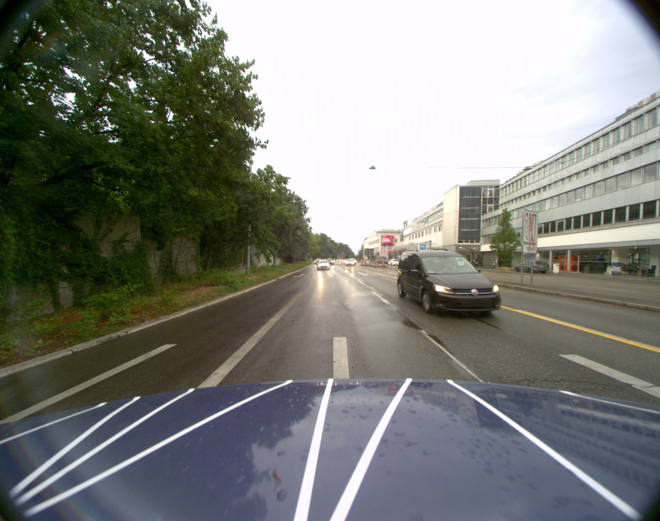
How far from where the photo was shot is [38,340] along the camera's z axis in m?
4.62

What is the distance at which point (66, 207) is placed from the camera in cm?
666

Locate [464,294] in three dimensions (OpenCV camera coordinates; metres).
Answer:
(3.31, 0.80, 5.78)

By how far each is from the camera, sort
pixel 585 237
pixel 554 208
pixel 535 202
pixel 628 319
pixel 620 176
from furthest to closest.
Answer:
pixel 535 202
pixel 554 208
pixel 585 237
pixel 620 176
pixel 628 319

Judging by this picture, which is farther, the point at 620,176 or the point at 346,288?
the point at 620,176

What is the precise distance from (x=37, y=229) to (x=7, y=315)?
2453 millimetres

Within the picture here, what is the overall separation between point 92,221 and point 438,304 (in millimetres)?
10226

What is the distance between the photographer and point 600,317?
20.0 ft

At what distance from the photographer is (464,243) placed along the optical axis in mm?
53822

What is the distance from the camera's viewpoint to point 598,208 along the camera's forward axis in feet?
86.2

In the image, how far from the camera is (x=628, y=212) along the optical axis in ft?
76.9

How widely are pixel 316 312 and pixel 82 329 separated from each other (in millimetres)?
5611

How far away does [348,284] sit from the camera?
583 inches

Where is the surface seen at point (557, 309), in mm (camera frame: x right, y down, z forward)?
(6847, 1423, 7024)

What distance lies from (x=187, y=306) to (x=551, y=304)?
12680 mm

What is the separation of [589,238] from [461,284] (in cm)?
3467

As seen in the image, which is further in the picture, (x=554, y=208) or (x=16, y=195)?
(x=554, y=208)

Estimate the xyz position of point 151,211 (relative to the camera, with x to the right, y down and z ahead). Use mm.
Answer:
(-8986, -2572, 11570)

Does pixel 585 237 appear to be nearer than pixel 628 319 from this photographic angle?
No

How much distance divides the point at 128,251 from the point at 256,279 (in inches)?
328

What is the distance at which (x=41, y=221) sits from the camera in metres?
6.69

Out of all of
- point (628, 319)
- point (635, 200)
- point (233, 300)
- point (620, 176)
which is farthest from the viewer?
point (620, 176)

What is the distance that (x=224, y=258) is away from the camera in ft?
60.1
